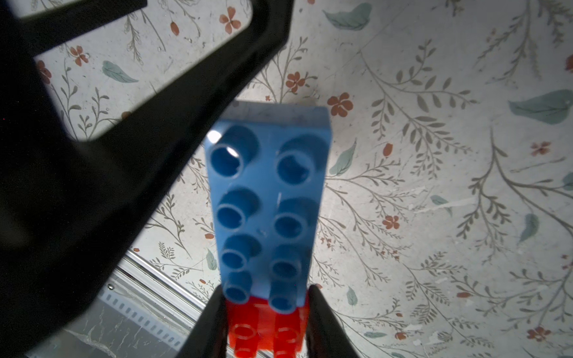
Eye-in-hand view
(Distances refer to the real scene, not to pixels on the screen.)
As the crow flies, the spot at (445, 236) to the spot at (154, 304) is 35.1 cm.
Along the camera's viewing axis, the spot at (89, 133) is 19.3 cm out.
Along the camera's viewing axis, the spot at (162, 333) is 32.1 cm out.
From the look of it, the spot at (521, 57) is 13.9 cm from the camera.
